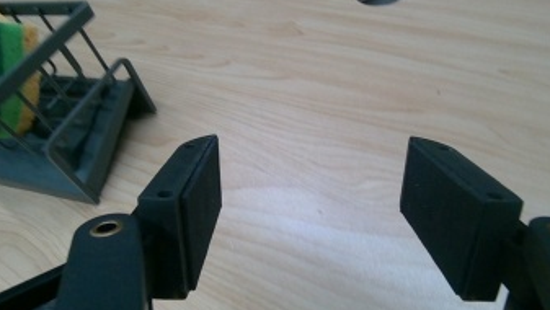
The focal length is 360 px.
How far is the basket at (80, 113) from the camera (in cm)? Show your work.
Real size: about 13.2 cm
Edge pixels: (28, 188), (67, 1)
Size in the image = sqrt((67 - 28)^2 + (188 - 1)^2) = 191 px
Distance from the camera = focal length * real size / size in the image = 360 * 13.2 / 191 = 24.9 cm
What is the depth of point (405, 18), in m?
0.337
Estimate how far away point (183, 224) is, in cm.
7.2
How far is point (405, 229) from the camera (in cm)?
20.6
